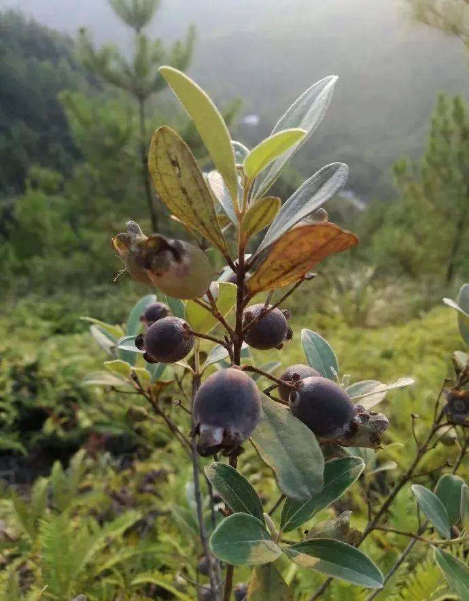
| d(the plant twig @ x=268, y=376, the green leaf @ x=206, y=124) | 6.4 centimeters. |
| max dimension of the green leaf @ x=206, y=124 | 3.1 centimeters. |
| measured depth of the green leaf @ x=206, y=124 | 14.7 centimeters. |
